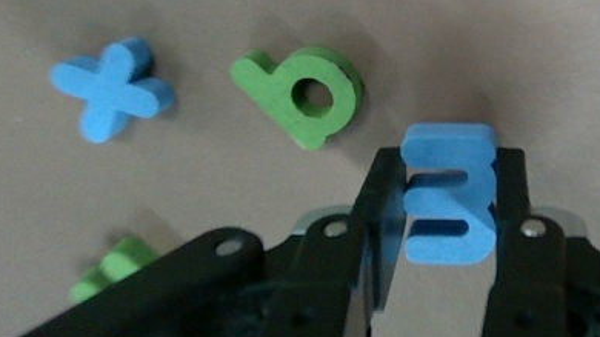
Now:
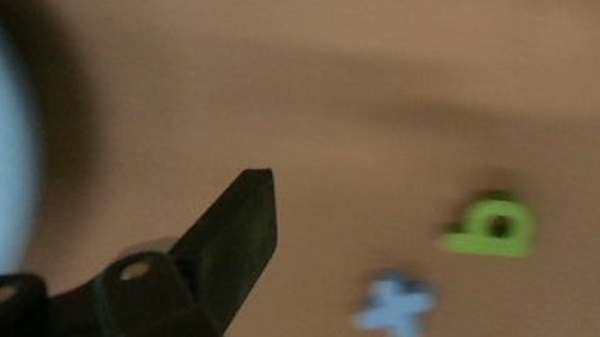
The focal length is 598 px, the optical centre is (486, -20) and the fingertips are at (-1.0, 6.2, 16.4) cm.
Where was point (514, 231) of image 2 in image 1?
[319, 113]
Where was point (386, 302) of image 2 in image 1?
[104, 72]
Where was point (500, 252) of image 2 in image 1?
[285, 125]
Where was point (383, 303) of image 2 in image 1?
[100, 71]
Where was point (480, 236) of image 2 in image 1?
[280, 89]
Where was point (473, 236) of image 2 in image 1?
[272, 82]
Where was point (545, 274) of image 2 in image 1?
[312, 193]
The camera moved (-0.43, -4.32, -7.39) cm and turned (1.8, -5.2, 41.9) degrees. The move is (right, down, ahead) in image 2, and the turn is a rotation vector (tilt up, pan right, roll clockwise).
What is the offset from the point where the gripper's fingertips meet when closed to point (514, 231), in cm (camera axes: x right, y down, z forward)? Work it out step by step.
Match in image 1: (319, 113)
Lens distortion: small
With the camera's turn undone = (319, 113) rotated by (-1.8, 5.2, -41.9) degrees = (507, 188)
Parallax in y = 188 − 231 = -43 px
Pixels from centre = 188 − (-20) = 208 px
Depth = (focal length × move down − pixels from centre × move ahead) / parallax = (598 × (-4.32) − 208 × (-7.39)) / (-43) = (-2583.36 − (-1537.12)) / (-43) = -1046.24 / (-43) = 24.3 cm
Right of the camera = (x − centre x) × depth / focal length = (514 − 486) × 24.3 / 598 = 1.1 cm
Down from the camera = (y − centre y) × depth / focal length = (231 − (-20)) × 24.3 / 598 = 10.2 cm
Offset = (right, down, depth) − fingertips = (1.1, 10.2, 24.3) − (-1.0, 6.2, 16.4) = (2.1, 4.0, 7.9) cm
Would closing now pinch that exact spot? no
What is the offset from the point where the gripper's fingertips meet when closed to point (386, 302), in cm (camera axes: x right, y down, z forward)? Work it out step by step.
Match in image 1: (104, 72)
Lens distortion: small
With the camera's turn undone = (104, 72) rotated by (-1.8, 5.2, -41.9) degrees = (326, 292)
Parallax in x = 326 − 386 = -60 px
Pixels from centre = 326 − 486 = -160 px
Depth = (focal length × move right − pixels from centre × move ahead) / parallax = (598 × (-0.43) − (-160) × (-7.39)) / (-60) = (-257.14 − 1182.4) / (-60) = -1439.54 / (-60) = 24.0 cm
Right of the camera = (x − centre x) × depth / focal length = (386 − 486) × 24.0 / 598 = -4.0 cm
Down from the camera = (y − centre y) × depth / focal length = (302 − (-20)) × 24.0 / 598 = 12.9 cm
Offset = (right, down, depth) − fingertips = (-4.0, 12.9, 24.0) − (-1.0, 6.2, 16.4) = (-3.0, 6.7, 7.6) cm
Would closing now pinch that exact spot? no
